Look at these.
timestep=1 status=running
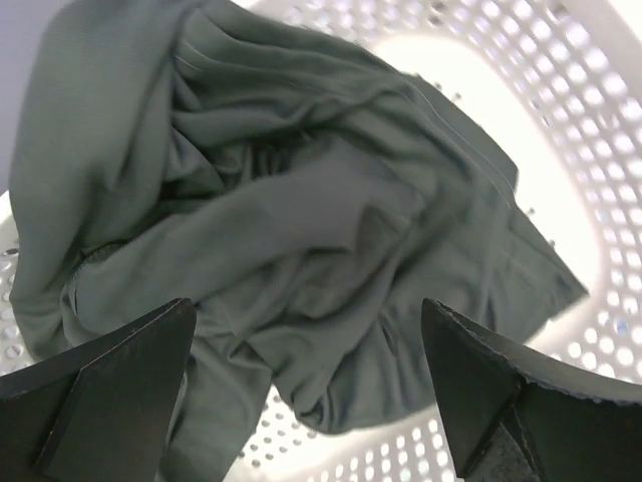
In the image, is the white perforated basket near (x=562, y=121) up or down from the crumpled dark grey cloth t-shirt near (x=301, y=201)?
up
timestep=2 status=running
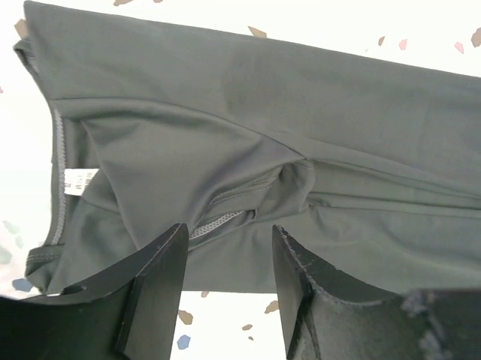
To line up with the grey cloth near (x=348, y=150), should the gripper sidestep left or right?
right
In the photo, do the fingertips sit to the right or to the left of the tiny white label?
right
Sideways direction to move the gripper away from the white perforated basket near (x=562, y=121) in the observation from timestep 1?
left
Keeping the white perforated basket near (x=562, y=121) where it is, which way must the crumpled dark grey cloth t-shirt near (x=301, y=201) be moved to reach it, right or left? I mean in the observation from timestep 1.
right
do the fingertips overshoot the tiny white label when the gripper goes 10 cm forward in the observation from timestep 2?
yes
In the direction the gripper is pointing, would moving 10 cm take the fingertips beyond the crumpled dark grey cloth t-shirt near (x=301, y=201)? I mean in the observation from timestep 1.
yes
